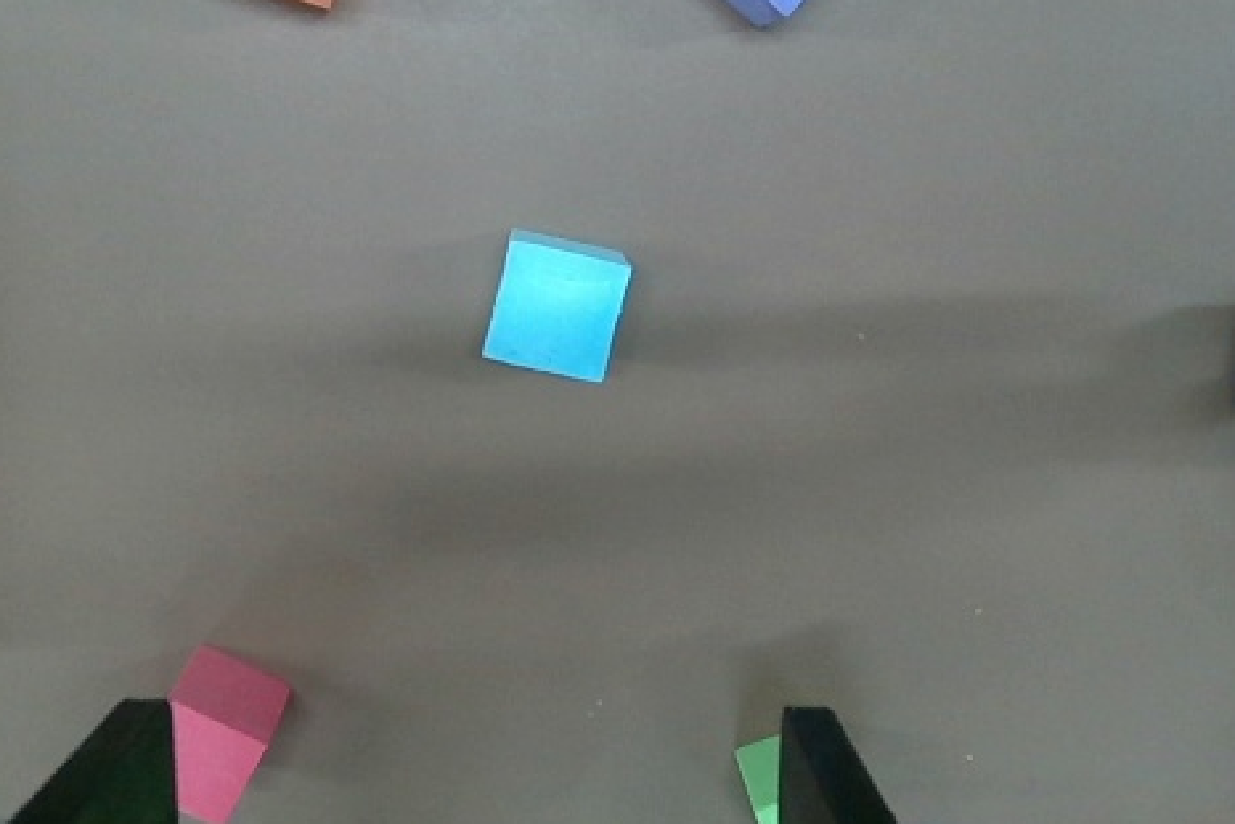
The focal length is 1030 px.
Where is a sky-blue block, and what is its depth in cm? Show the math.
Location: (565, 287)
Endpoints: (543, 369), (573, 243)
Apparent size = √((573 - 543)² + (369 - 243)²) = 130 px
Physical size ≈ 6.3 cm
Distance = focal length × physical size / apparent size = 1030 × 6.3 / 130 = 49.9 cm
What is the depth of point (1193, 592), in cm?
60.5
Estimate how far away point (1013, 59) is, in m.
0.54
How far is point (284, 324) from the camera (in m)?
0.56
